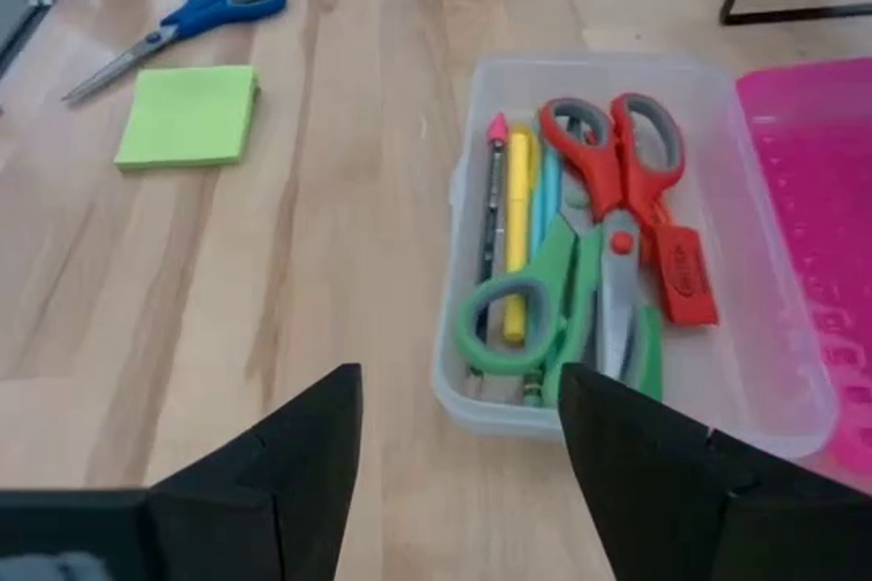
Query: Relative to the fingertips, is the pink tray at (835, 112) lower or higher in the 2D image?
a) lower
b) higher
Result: b
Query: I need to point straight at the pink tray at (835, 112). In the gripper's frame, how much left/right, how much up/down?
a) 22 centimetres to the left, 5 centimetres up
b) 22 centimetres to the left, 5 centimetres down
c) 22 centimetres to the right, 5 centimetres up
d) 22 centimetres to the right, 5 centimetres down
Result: c
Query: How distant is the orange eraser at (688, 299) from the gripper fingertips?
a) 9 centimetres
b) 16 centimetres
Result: b
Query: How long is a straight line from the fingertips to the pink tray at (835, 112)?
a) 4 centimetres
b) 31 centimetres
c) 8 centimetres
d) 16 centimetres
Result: b
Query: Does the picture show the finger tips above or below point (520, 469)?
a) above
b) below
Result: a
